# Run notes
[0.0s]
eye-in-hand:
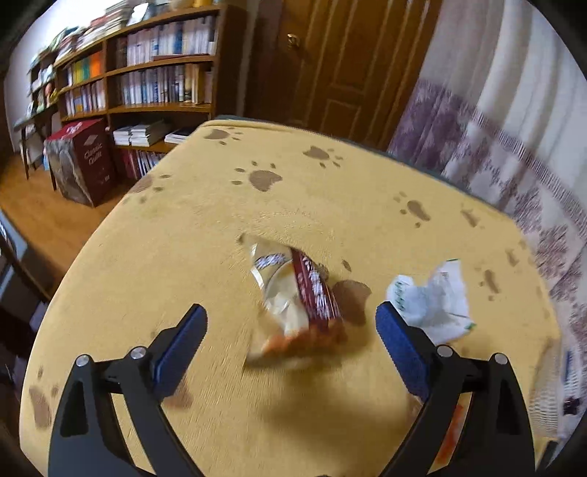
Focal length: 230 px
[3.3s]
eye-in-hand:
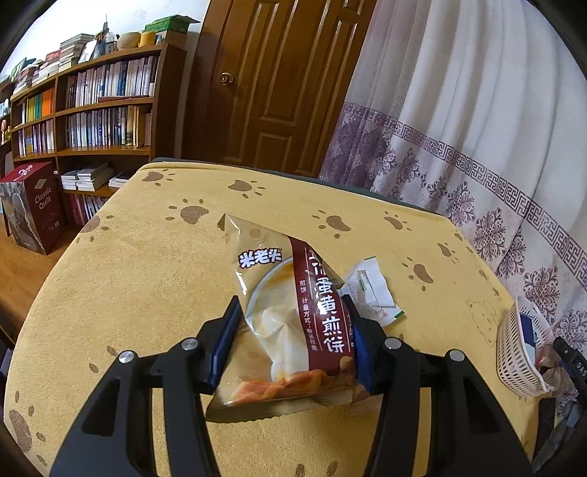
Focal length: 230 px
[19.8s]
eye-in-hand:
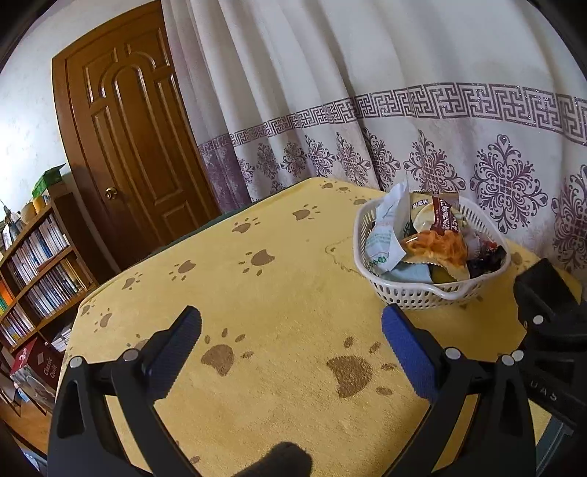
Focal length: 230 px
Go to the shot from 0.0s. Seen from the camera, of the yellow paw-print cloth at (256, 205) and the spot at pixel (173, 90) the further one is the spot at pixel (173, 90).
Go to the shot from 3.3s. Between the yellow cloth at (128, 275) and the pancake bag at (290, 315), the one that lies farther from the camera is the yellow cloth.
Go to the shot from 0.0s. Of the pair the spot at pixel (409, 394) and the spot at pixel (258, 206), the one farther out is the spot at pixel (258, 206).
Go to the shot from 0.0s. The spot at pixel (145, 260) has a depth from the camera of eighteen centimetres.
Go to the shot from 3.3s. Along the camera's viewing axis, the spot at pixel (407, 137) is sixty-three centimetres out.
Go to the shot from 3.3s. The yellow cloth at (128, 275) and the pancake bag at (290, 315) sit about twenty centimetres from each other.
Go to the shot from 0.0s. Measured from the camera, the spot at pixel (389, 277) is twenty-one centimetres away.
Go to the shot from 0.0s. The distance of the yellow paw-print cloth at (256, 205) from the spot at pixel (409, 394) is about twenty-four centimetres.
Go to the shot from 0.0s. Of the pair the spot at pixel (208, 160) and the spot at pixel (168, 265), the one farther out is the spot at pixel (208, 160).
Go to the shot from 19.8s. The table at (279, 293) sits thirty centimetres from the camera.
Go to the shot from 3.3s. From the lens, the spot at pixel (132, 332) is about fifteen centimetres away.
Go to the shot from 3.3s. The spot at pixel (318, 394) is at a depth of seven centimetres.
